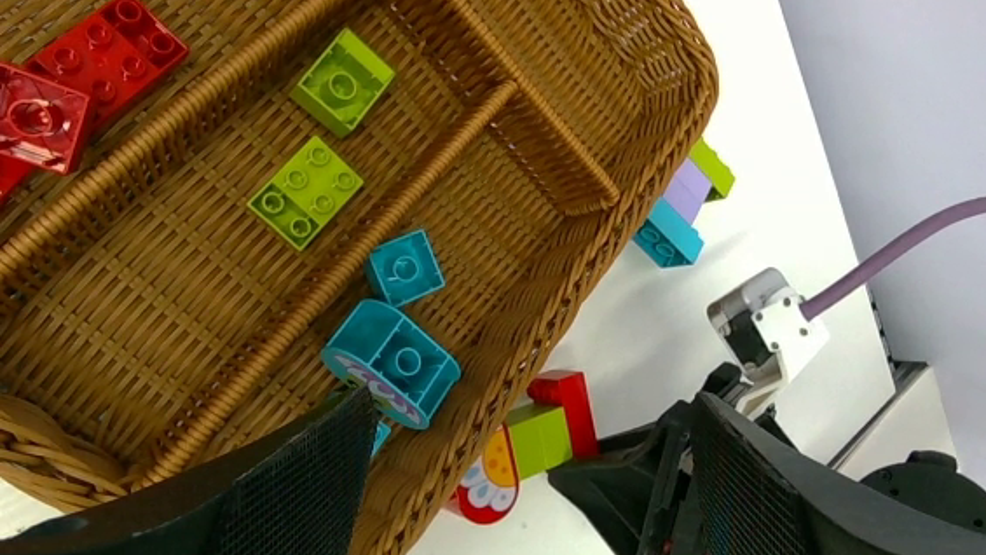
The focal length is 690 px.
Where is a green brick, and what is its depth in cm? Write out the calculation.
Pixel: (346, 79)
Endpoints: (315, 118), (372, 50)
Size in the image = sqrt((372 - 315)**2 + (118 - 50)**2) = 89 px
Physical size ~ 4.4 cm
Depth = focal length * physical size / size in the image = 690 * 4.4 / 89 = 34.1 cm
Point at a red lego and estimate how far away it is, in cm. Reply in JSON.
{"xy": [114, 58], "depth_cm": 27.8}
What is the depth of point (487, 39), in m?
0.338
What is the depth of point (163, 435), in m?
0.292
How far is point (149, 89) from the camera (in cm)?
28.8
